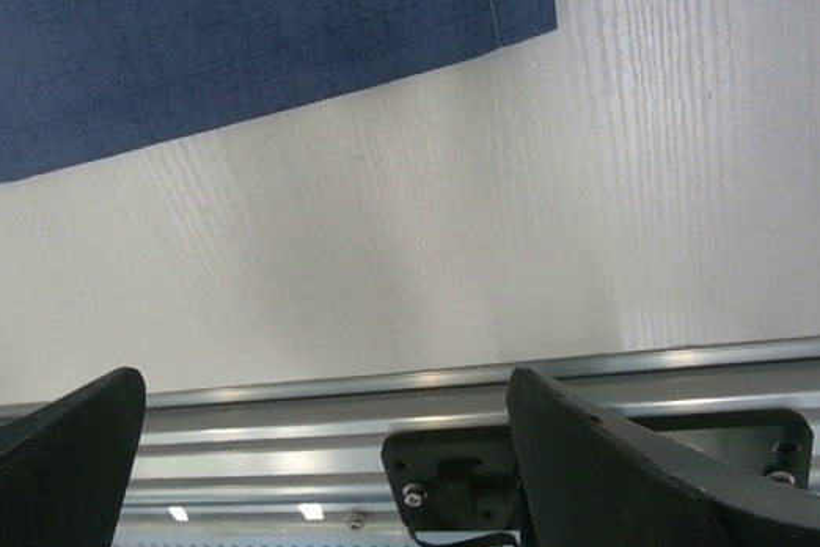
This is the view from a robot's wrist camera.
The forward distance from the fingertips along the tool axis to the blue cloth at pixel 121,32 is 154 millimetres.
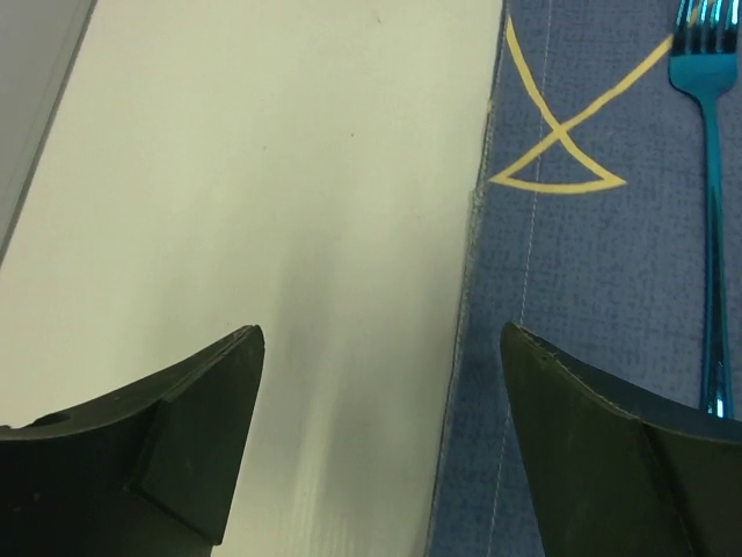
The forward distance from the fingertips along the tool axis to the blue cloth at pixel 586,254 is 38 millimetres.
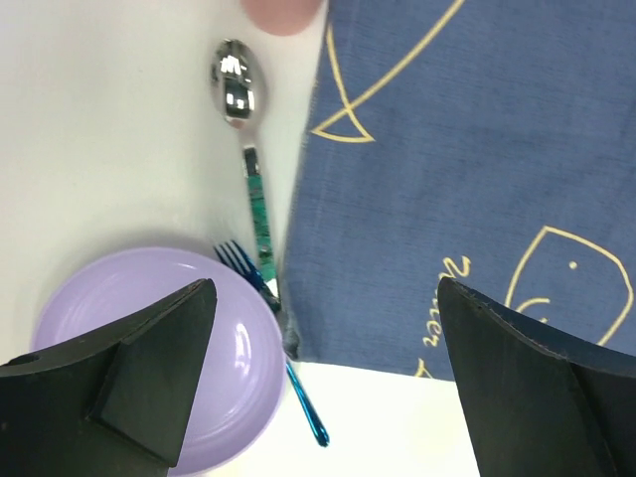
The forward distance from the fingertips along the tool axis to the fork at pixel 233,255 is 115 millimetres.
